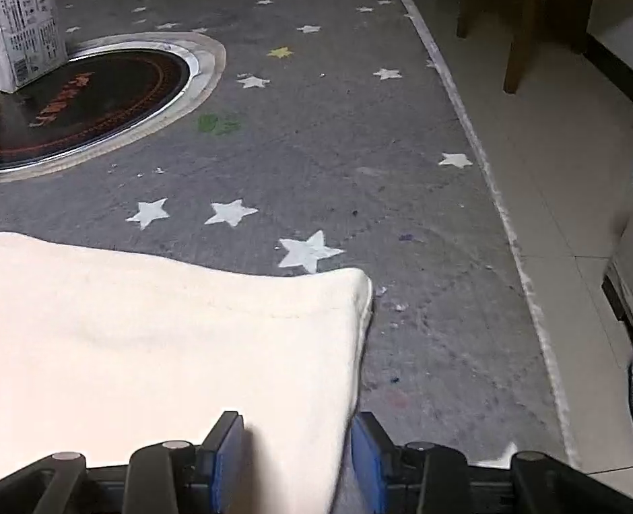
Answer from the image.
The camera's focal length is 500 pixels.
Q1. Roughly how much farther back than the point at (267, 339) is the point at (265, 221) in inches? Number only.
A1. 2.6

Q2. Length of the straight line joining the garment at (81, 335) and the point at (597, 341) in inches? Number only.
A2. 44.9

Q3. For the log: distance between the point at (260, 36) and the point at (503, 54) in inches? Number only.
A3. 89.4

Q4. How far into the scene is the garment at (81, 335), counting from the camera in inches? Number only.
A4. 7.7

